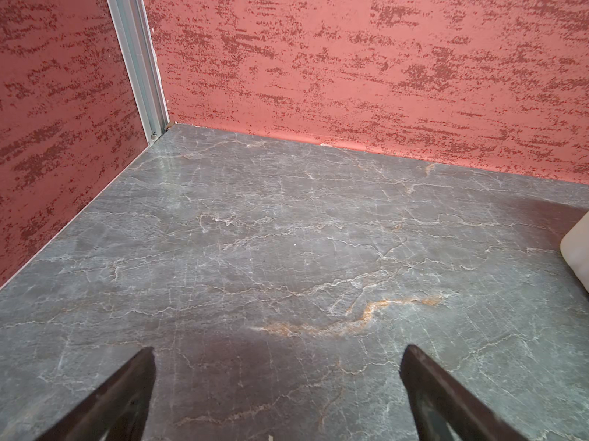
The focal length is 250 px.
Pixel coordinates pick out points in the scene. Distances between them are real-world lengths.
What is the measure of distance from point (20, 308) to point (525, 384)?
15.28 inches

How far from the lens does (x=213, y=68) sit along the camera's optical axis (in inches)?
15.25

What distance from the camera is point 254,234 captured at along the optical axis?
0.870ft

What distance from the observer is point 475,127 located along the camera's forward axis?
410 mm

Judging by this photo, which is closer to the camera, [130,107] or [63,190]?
[63,190]

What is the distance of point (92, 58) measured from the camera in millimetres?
306

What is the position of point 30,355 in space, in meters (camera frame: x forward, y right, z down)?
(0.162, -0.185, 0.088)

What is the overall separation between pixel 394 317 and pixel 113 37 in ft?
1.576

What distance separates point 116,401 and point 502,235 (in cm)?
38.1

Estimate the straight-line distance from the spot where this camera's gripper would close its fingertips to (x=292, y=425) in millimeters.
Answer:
96

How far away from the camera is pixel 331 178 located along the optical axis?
0.354 m

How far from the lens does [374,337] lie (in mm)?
204

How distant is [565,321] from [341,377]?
0.215 metres

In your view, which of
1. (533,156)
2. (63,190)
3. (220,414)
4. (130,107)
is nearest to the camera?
(220,414)

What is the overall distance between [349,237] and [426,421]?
0.653ft

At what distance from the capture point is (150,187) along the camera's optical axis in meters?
0.297

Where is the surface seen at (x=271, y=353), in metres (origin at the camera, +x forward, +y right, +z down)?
(0.185, -0.018, 0.093)

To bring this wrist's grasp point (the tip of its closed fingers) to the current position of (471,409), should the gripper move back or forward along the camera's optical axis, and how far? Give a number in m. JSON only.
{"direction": "back", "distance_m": 0.026}

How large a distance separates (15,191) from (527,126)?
0.671 m

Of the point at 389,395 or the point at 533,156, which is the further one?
the point at 533,156

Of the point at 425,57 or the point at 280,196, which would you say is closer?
the point at 280,196

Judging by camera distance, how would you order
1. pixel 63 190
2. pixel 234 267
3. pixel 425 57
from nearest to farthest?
pixel 234 267 → pixel 63 190 → pixel 425 57

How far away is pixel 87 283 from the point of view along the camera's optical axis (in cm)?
20.2

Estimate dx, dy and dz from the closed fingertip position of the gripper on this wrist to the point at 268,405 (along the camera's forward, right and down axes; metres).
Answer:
(0.069, -0.011, 0.064)

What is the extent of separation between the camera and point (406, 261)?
0.264 meters

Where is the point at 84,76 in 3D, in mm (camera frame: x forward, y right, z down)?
(297, -268, -171)

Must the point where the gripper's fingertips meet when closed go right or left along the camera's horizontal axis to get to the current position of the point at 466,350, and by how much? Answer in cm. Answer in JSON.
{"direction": "right", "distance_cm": 14.3}
